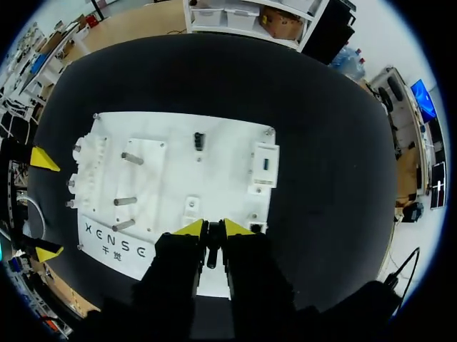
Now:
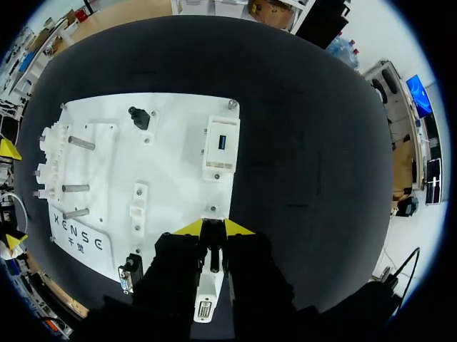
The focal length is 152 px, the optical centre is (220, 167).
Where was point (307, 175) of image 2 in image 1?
[324, 188]
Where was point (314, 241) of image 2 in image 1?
[329, 242]
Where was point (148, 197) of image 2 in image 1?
[200, 208]
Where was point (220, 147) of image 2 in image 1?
[264, 168]
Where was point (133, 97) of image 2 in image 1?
[179, 117]
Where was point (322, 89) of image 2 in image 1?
[337, 112]
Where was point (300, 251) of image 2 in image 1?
[318, 251]
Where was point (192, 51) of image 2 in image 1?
[229, 76]
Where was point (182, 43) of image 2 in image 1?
[218, 66]
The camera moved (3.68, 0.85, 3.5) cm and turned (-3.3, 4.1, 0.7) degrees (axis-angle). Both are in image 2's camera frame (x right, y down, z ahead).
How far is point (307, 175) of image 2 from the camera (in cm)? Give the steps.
Match in image 1: (324, 188)
Lens distortion: too large to triangulate
Estimated depth ≈ 16.0 cm
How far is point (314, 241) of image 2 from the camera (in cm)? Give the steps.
Match in image 1: (329, 242)
Lens distortion: too large to triangulate
Estimated depth ≈ 15.4 cm
